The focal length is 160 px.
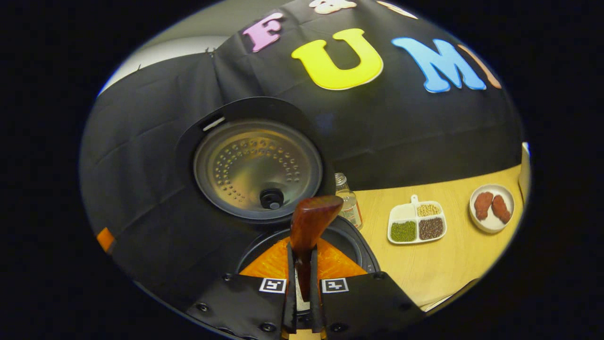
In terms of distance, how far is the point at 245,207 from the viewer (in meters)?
0.25

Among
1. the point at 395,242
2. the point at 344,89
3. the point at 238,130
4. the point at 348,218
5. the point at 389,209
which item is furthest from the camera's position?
the point at 344,89

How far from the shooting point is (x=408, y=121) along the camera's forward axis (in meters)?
0.44

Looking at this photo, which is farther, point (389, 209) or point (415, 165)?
point (415, 165)

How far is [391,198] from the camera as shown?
0.47 meters

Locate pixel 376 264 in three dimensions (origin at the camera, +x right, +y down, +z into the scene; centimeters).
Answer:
(8.6, 12.2, 13.0)

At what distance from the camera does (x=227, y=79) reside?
72.4cm

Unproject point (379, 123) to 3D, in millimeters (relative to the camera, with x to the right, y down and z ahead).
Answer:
(295, -212, 500)

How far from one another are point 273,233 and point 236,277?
0.649 ft

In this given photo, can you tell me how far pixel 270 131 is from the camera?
0.594 ft

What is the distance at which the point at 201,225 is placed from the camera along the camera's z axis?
2.013 ft

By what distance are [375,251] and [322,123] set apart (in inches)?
21.81

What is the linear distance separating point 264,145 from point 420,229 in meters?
0.41

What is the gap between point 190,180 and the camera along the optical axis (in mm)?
190

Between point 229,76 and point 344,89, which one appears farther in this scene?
point 229,76

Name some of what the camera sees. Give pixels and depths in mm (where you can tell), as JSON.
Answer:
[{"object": "small glass bottle", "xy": [348, 200]}, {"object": "white plate", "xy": [492, 208]}, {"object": "wooden table", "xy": [439, 269]}, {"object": "wooden spoon", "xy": [314, 217], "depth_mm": 91}]

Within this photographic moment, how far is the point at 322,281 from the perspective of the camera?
0.210 feet

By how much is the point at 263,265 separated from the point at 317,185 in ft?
0.55
